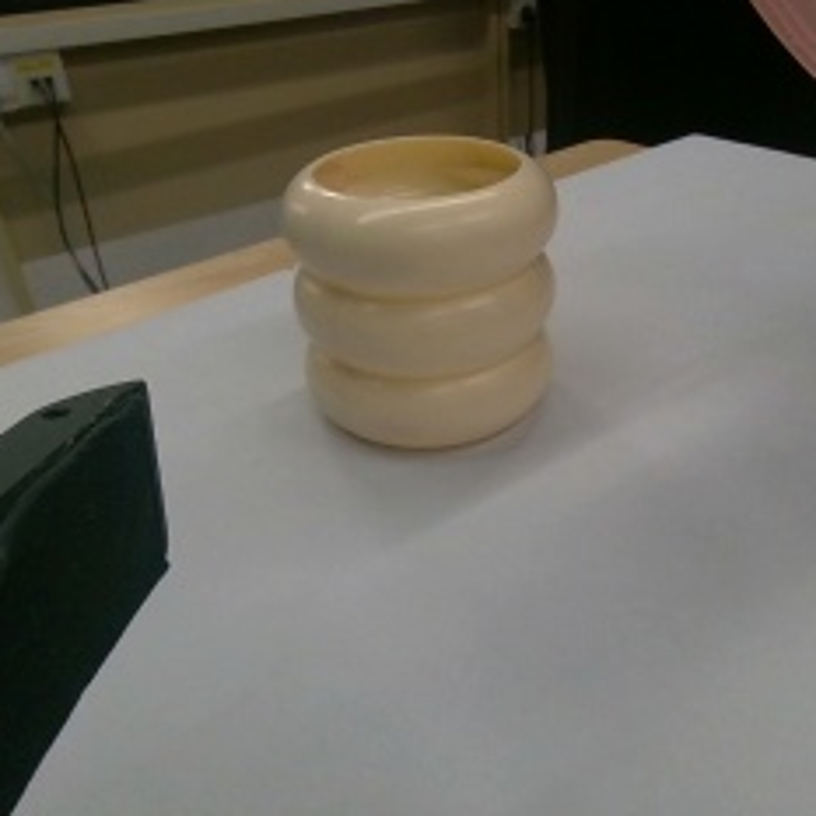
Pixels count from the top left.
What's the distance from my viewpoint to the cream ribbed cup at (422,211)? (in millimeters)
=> Approx. 248 millimeters.
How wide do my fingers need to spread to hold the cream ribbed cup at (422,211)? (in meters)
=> Approx. 0.096 meters.
